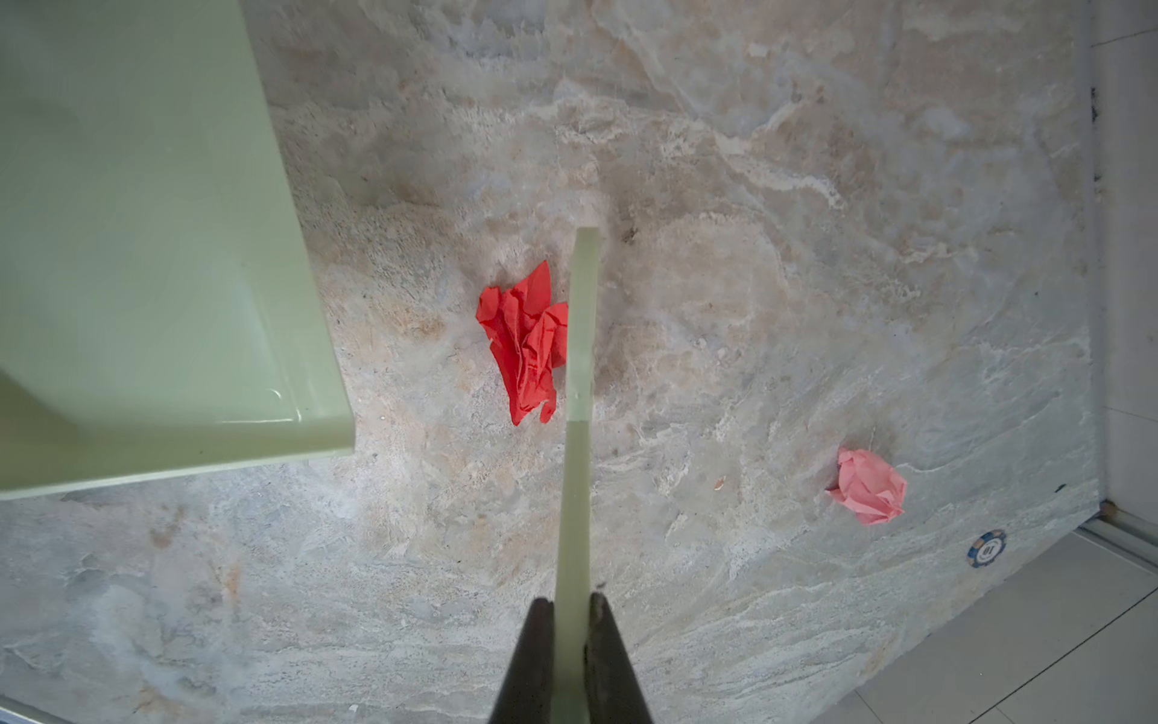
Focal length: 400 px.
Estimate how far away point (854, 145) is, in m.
0.229
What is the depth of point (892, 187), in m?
0.243
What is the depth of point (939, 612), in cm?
41.7
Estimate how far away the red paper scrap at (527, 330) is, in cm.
20.8
